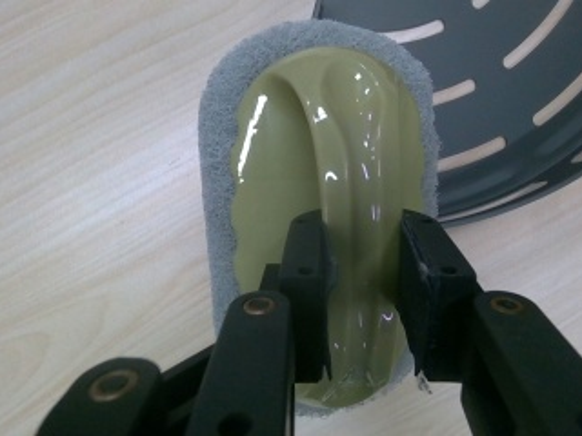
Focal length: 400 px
Who's farther from the camera here, the glossy scrubber handle at (x=339, y=182) or pixel (x=68, y=84)? -> Pixel (x=68, y=84), it's more distant.
Please estimate how far pixel (x=260, y=220) lies from the glossy scrubber handle at (x=339, y=182). -> I'd say 0.035 m.
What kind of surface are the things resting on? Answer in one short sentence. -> They are on a pale surface with a wood-grain pattern.
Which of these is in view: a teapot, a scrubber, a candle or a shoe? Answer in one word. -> Scrubber
Between pixel (x=217, y=233) and pixel (x=359, y=340), what's closest to the camera? -> Pixel (x=359, y=340) is closest.
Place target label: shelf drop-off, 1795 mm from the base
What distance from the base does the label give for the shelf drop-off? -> 1795 mm
Tell me which of pixel (x=131, y=171) and pixel (x=222, y=117) sits nearer to the lens. -> Closer: pixel (x=222, y=117)
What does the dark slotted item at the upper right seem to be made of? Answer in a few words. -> It looks like plastic.
